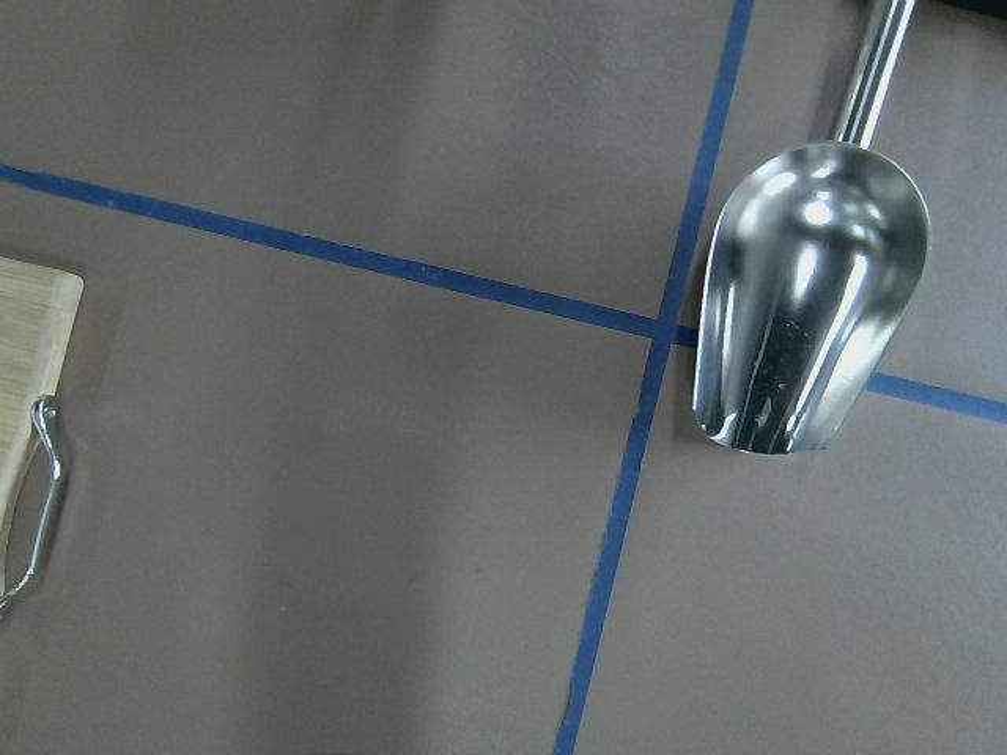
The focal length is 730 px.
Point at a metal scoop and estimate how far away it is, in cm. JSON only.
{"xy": [804, 298], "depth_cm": 33.9}
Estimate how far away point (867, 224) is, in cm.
33.2
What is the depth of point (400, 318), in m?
0.365
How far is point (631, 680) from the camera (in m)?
0.360
